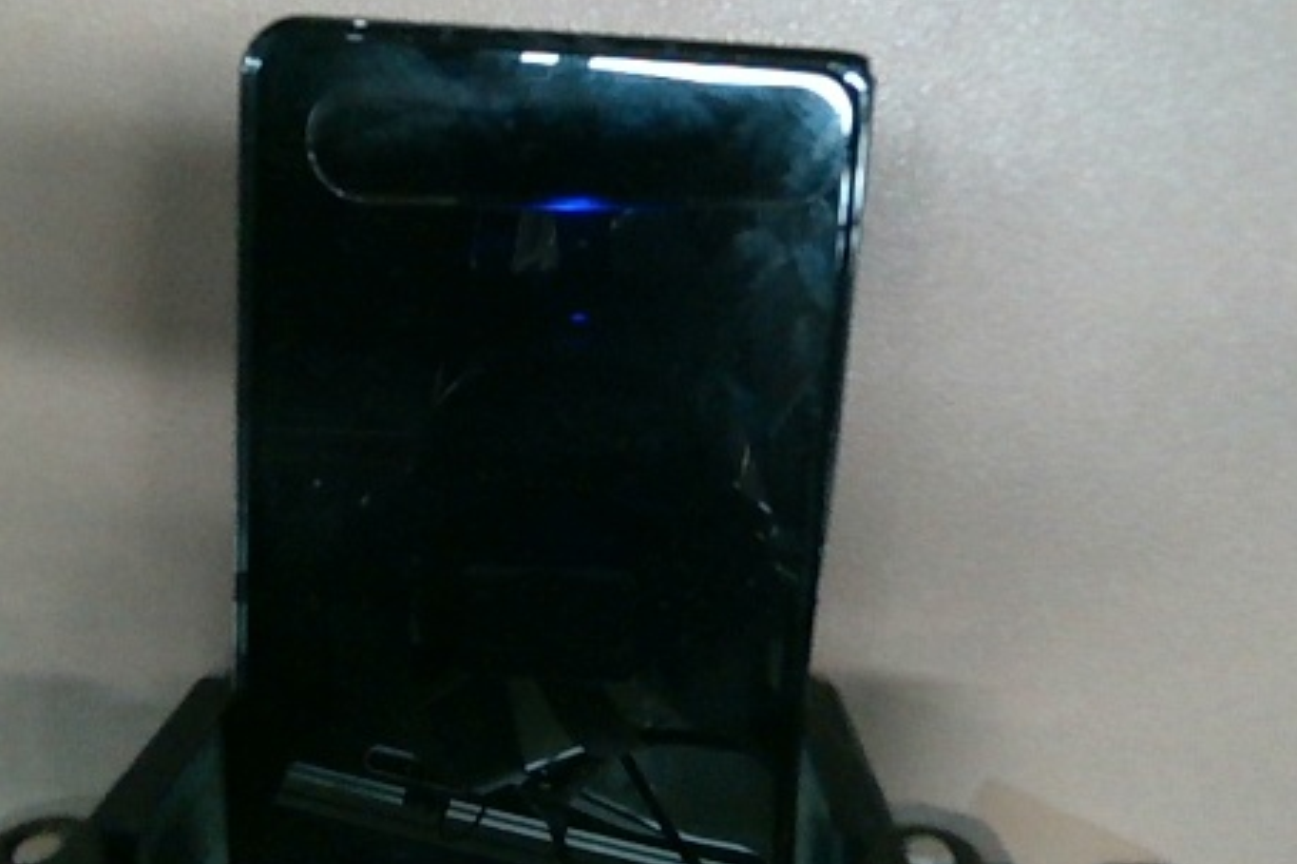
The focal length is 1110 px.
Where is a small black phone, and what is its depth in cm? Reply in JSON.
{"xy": [548, 260], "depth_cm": 12.3}
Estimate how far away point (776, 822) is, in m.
0.135
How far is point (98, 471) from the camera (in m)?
0.145
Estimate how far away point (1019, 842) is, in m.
0.155
